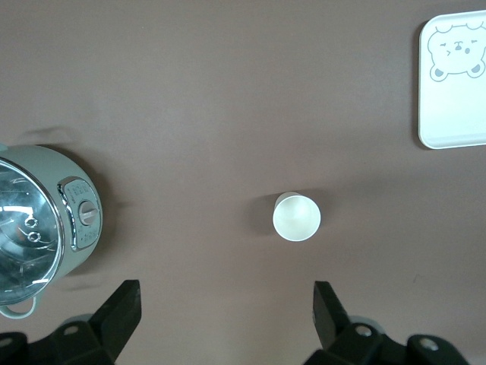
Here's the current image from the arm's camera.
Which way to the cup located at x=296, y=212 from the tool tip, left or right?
right
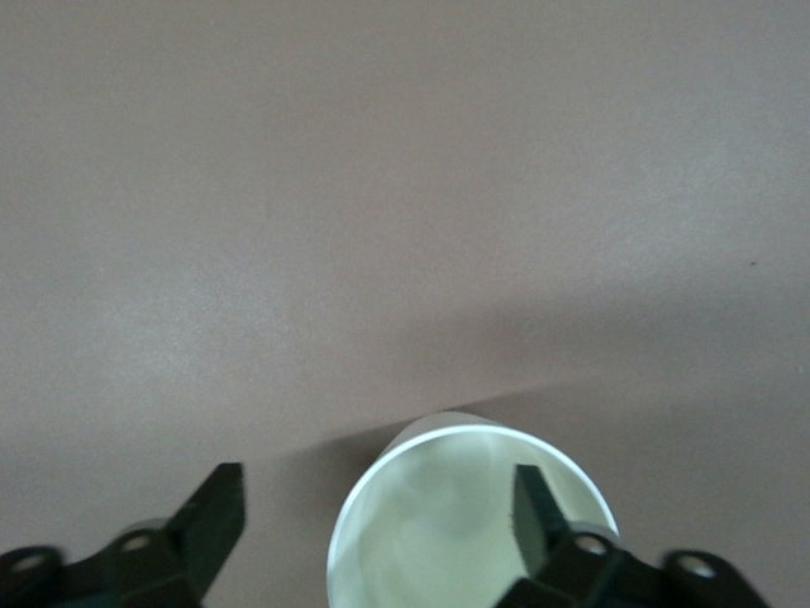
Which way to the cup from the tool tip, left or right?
right
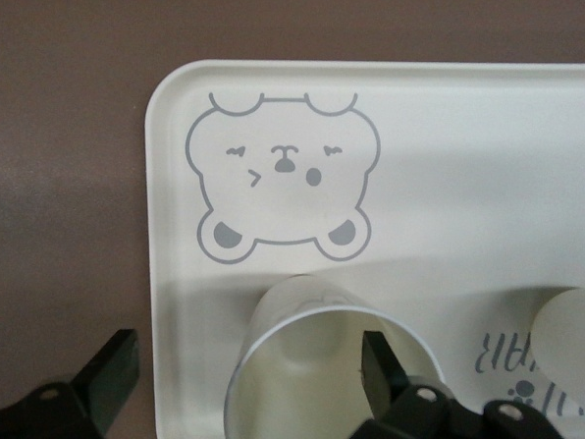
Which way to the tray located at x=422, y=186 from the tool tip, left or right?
right
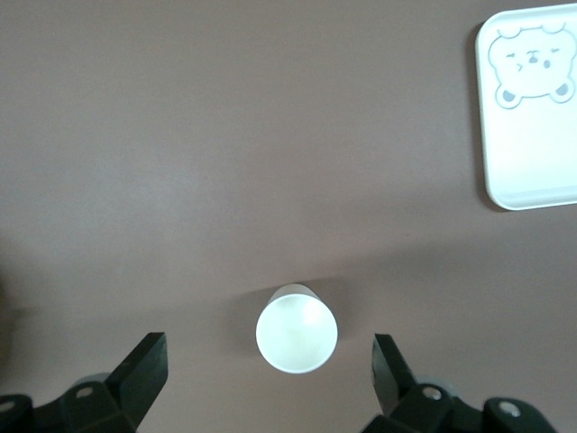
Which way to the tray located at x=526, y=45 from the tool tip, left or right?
right
